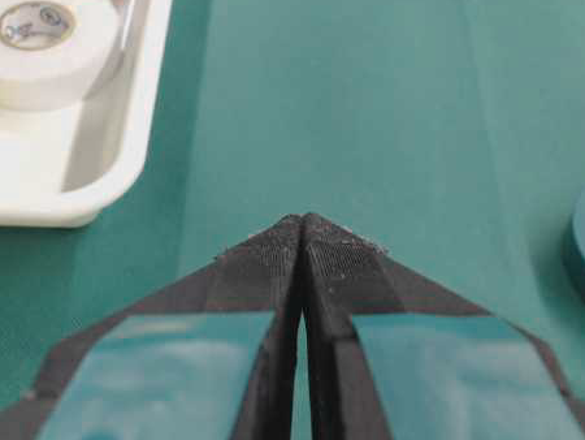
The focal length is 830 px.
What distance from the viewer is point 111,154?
35.7 centimetres

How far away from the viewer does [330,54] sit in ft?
1.341

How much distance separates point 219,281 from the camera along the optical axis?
0.363 ft

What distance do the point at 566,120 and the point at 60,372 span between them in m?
0.346

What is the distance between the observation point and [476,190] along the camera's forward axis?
14.12 inches

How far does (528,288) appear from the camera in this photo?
0.329 metres

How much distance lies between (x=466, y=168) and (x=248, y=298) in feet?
0.906

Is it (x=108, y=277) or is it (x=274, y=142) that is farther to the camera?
(x=274, y=142)

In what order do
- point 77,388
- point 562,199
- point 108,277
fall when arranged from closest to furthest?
point 77,388, point 108,277, point 562,199

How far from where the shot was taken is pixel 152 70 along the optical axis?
1.112 ft

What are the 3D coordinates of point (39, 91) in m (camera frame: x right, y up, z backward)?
(-0.111, 0.056, -0.359)

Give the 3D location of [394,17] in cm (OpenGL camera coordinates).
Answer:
(5.3, 10.5, -43.0)

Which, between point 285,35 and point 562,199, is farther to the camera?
point 285,35

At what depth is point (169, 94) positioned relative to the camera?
38.5 centimetres

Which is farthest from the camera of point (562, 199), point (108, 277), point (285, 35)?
point (285, 35)

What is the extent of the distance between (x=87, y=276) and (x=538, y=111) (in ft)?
0.724

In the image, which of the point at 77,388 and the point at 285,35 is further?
the point at 285,35

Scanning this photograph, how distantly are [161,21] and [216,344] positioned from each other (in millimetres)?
293

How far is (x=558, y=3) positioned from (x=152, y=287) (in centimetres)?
27.4

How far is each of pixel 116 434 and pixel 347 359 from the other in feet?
0.083

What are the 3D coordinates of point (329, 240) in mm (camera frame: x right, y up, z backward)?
(6, -3, -131)

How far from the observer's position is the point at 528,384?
80mm

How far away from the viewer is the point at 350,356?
8.7 cm
